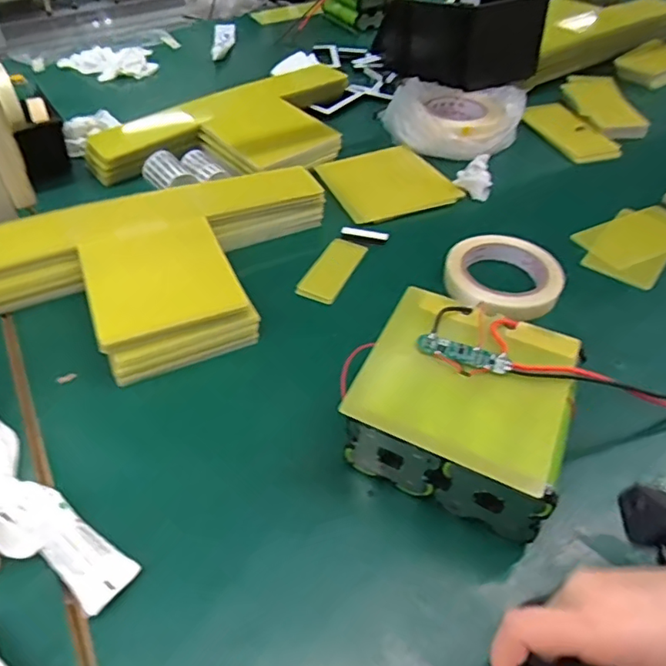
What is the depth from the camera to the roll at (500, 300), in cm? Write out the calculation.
Edges: (445, 258), (563, 289)
True span parallel to the image plane ≈ 12.6 cm
Span in the image = √((563 − 445)² + (289 − 258)²) = 122 px
Focal length ≈ 550 px
Distance = focal length × true span ÷ span in the image = 550 × 12.6 ÷ 122 = 56.8 cm
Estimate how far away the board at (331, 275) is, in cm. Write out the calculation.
Edges: (350, 241), (311, 300)
True span parallel to the image plane ≈ 7.7 cm
Span in the image = √((350 − 311)² + (300 − 241)²) = 71 px
Distance = focal length × true span ÷ span in the image = 550 × 7.7 ÷ 71 = 59.6 cm
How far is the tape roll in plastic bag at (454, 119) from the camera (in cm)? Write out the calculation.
Edges: (380, 115), (518, 125)
True span parallel to the image plane ≈ 19.8 cm
Span in the image = √((518 − 380)² + (125 − 115)²) = 138 px
Distance = focal length × true span ÷ span in the image = 550 × 19.8 ÷ 138 = 78.9 cm
